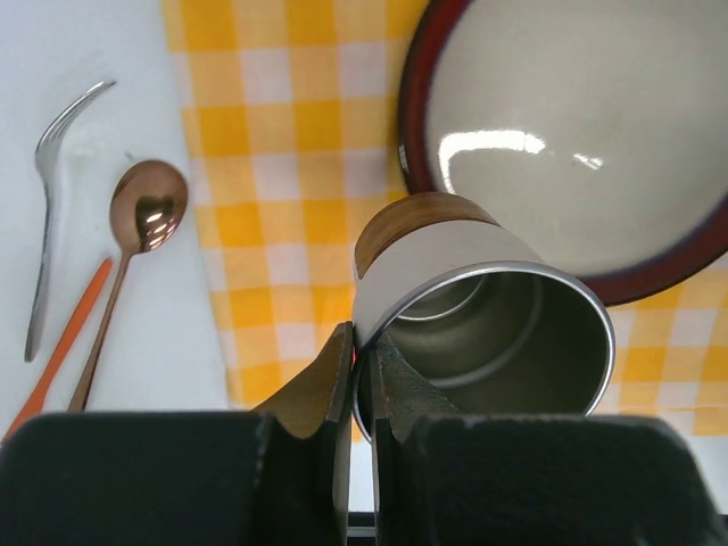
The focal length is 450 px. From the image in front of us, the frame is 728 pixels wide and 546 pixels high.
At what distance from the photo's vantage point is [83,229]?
268mm

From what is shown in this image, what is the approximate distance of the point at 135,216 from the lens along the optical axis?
257 mm

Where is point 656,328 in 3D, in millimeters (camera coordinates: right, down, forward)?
(180, 30, 274)

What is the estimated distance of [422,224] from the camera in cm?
14.9

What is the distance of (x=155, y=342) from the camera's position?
294mm

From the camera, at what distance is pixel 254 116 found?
237mm

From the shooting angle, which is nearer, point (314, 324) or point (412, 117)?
point (412, 117)

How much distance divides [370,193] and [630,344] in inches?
7.43

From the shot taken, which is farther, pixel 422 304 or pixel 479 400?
pixel 422 304

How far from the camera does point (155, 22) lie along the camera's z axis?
226 millimetres

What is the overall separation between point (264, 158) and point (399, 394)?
19.2cm

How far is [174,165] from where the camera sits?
0.828 feet

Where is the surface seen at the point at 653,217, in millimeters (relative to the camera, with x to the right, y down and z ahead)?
(158, -34, 244)

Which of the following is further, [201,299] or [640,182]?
[201,299]

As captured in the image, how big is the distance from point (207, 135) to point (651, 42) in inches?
8.99

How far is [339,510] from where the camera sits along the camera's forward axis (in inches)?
2.89

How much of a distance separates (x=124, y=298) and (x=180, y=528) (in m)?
0.292

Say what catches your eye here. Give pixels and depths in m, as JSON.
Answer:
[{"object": "copper spoon", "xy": [151, 209], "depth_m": 0.258}, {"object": "silver fork", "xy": [44, 228], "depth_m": 0.268}, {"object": "metal cup", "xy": [444, 262], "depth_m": 0.120}, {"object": "orange-handled utensil", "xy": [68, 342], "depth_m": 0.295}]
